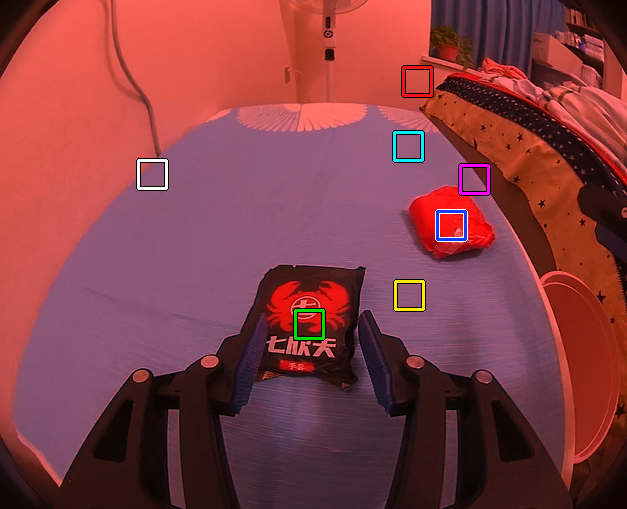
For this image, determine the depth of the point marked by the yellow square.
14.8 cm
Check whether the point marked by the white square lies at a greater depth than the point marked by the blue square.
yes
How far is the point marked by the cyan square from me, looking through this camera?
30.1 cm
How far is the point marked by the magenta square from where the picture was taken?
23.3 cm
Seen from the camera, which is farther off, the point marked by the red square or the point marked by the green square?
the point marked by the red square
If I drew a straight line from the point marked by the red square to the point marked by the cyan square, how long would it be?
127.4 cm
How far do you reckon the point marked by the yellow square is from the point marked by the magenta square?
19.4 cm
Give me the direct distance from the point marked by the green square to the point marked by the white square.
30.2 cm
